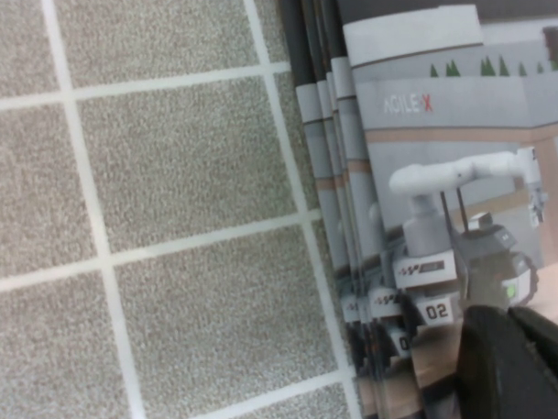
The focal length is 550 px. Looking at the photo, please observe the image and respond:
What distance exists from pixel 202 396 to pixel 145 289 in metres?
0.029

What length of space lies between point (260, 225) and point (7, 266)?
0.059 metres

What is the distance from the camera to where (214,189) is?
141 millimetres

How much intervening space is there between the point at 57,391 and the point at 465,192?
104mm

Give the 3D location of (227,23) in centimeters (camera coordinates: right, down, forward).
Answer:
(-1.4, -5.0, 14.9)

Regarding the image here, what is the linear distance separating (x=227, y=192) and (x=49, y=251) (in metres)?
0.044

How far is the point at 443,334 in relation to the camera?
123mm

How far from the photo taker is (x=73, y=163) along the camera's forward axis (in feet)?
0.437

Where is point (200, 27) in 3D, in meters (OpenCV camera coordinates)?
(-0.021, -0.048, 0.147)

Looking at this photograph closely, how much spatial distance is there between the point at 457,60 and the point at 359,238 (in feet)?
0.163

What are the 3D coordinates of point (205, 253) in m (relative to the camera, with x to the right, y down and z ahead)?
(-0.018, 0.011, 0.138)

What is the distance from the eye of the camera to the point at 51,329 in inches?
4.97

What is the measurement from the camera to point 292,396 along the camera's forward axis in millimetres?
137

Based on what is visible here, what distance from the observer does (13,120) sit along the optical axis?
132mm

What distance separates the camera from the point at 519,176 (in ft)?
0.440

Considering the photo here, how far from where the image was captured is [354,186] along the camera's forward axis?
0.131m

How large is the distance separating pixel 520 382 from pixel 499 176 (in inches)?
2.46

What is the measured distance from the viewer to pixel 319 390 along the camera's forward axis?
0.139 meters
